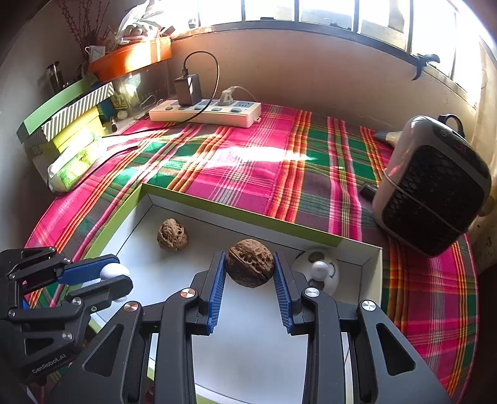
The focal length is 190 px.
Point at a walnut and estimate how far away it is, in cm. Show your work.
Position in the image: (249, 260)
Edges: (235, 245), (265, 283)
Size in the image = √((265 − 235)² + (283 − 245)²) = 48 px
True size ≈ 2.9 cm
Distance from the camera = focal length × true size ÷ size in the image = 190 × 2.9 ÷ 48 = 11.5 cm
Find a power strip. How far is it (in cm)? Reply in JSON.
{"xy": [240, 114], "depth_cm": 30.5}
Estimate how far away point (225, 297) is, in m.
0.142
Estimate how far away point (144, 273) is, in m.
0.154
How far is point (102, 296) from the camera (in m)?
0.090
